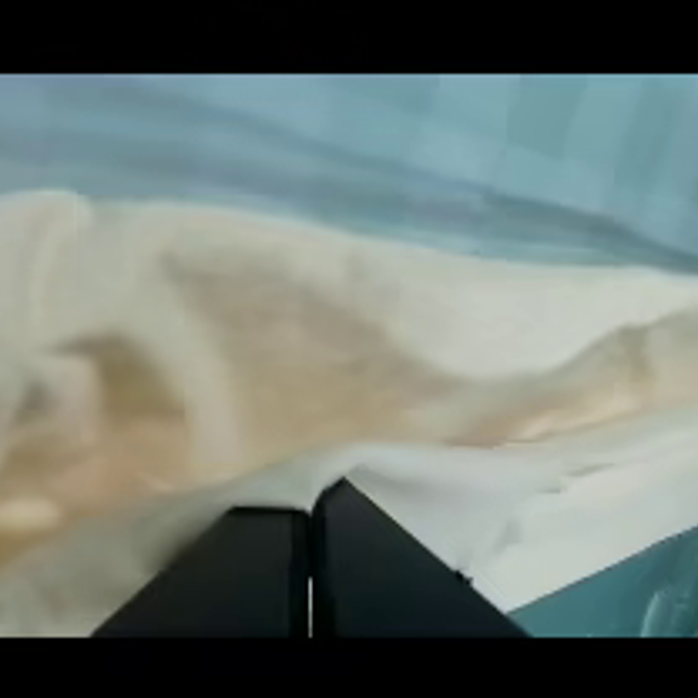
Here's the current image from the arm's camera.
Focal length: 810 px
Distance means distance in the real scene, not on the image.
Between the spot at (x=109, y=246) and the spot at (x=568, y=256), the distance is 207 millimeters.
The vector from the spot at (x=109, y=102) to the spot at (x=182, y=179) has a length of 28 millimeters.
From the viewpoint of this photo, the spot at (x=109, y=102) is 185 millimeters away.
